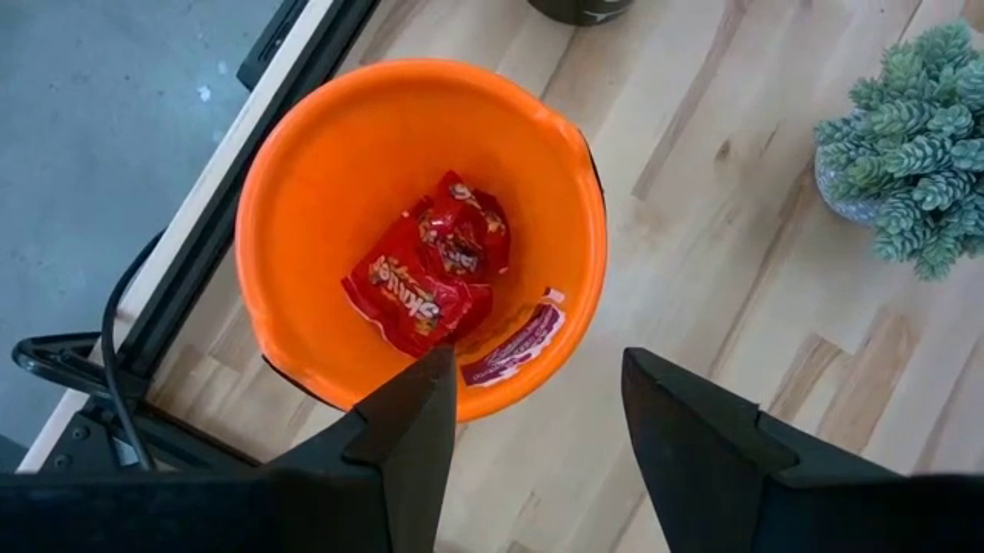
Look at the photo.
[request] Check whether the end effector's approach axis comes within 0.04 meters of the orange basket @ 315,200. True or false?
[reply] false
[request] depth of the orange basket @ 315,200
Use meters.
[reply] approximately 0.256 meters
